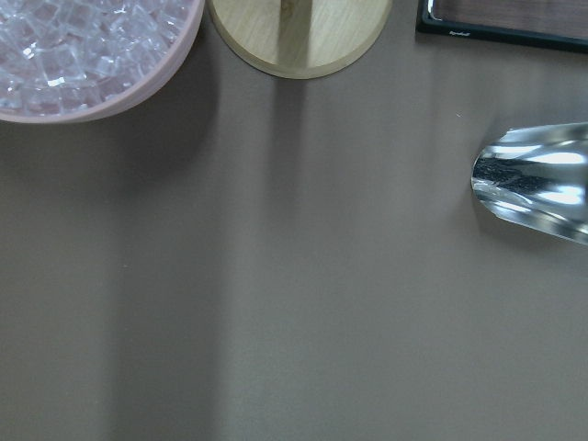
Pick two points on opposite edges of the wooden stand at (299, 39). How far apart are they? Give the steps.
True span ≈ 12.2 cm
Opposite edges: (224, 39), (376, 39)
Apparent span = 376 - 224 = 152 px
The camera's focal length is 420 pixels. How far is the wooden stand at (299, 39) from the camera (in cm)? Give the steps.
Depth = focal length · true span / apparent span = 420 · 12.2 / 152 = 33.7 cm
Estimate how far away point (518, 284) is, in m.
0.358
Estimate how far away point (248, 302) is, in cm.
35.2
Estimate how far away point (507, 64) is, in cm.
35.4
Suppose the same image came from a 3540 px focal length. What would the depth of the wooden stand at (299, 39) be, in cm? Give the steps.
Depth = focal length · true span / apparent span = 3540 · 12.2 / 152 = 284.1 cm
